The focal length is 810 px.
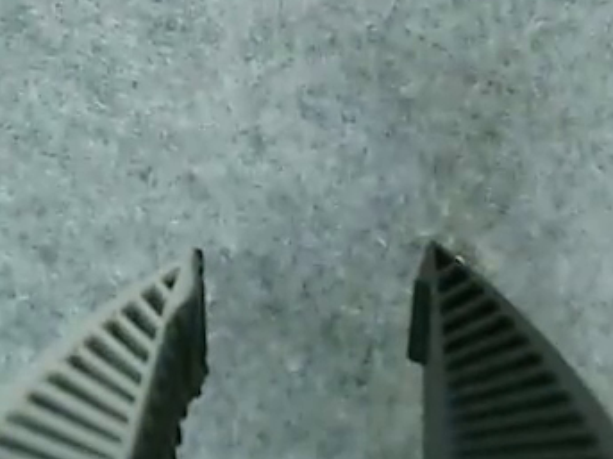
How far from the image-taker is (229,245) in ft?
0.594

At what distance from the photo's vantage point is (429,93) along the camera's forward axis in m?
0.198

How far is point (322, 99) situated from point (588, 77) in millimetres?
72

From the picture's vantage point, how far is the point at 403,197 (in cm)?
19.2

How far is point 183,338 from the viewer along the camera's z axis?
0.382 feet

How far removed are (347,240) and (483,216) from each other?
35mm

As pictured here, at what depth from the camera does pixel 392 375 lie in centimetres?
18.3

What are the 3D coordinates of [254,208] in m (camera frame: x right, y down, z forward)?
(-0.012, -0.005, 0.184)

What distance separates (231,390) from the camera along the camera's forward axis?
17.6 cm

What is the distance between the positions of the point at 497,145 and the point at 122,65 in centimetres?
9.3

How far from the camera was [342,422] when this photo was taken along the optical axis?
17.9 cm

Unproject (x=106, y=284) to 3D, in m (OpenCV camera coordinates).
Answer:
(-0.043, 0.012, 0.174)

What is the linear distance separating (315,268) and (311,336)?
1.5 cm

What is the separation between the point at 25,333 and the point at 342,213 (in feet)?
0.242

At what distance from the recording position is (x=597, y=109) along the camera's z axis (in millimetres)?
207

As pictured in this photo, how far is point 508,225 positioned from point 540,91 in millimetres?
37

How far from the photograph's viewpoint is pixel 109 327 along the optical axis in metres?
0.110

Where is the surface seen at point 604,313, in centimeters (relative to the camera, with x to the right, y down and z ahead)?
(7.2, 2.0, 19.7)
